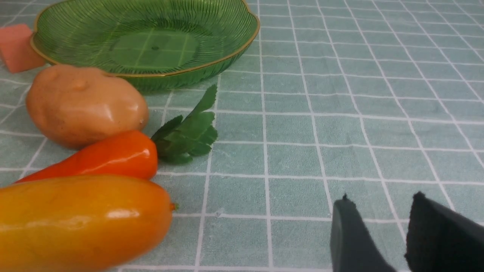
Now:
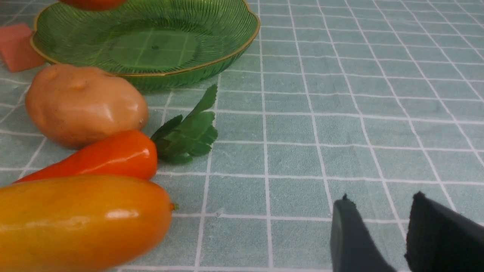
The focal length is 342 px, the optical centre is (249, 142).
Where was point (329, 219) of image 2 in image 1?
[328, 219]
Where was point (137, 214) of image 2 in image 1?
[137, 213]
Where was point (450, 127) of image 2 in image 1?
[449, 128]
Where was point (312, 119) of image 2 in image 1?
[312, 120]
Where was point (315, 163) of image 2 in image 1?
[314, 163]
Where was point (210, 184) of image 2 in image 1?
[210, 184]
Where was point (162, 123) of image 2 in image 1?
[162, 123]
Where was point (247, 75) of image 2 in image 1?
[246, 76]
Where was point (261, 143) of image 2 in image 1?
[261, 144]
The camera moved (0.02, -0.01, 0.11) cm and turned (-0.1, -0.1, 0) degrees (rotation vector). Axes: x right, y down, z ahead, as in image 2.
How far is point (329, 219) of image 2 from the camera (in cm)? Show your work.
In image 1: (328, 219)
Lens distortion: small
Without the rotation = (328, 219) rotated by (0.1, 0.1, 0) degrees = (329, 218)
Shift in y = 218 - 219 = -1 px, too small to triangulate
Depth ≈ 25.2 cm
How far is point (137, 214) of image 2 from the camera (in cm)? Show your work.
In image 1: (137, 213)
Lens distortion: small
Without the rotation = (137, 213) rotated by (0.1, 0.1, 0) degrees = (138, 212)
Shift in y = 212 - 214 = -2 px, too small to triangulate
Depth ≈ 20.2 cm
